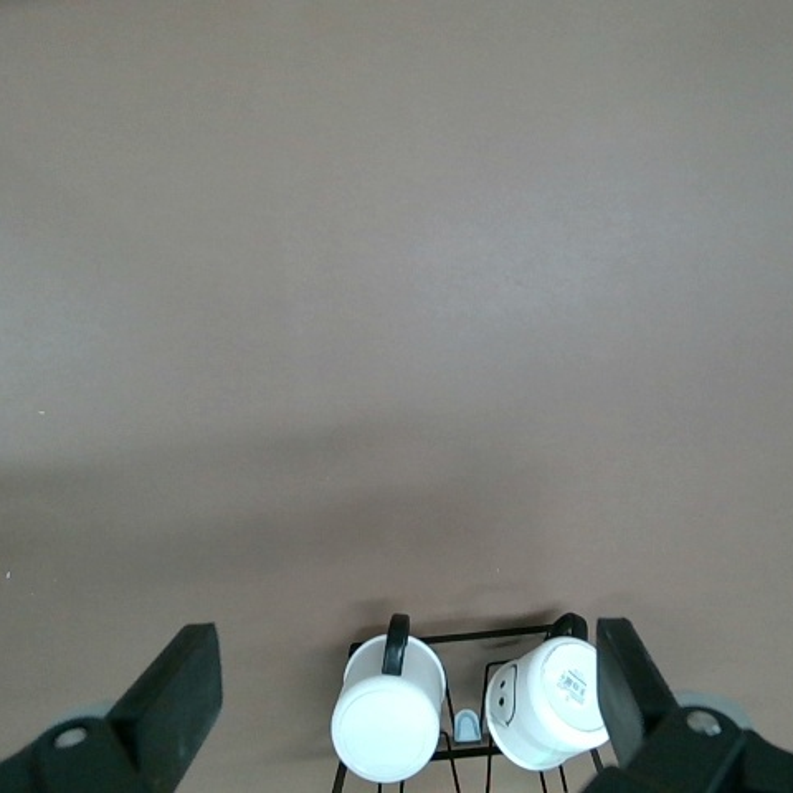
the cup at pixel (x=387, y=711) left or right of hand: Left.
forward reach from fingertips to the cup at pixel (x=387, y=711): 34 cm.
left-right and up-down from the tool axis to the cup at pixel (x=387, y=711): 4 cm left; 24 cm down.
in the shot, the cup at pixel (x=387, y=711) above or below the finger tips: Below.
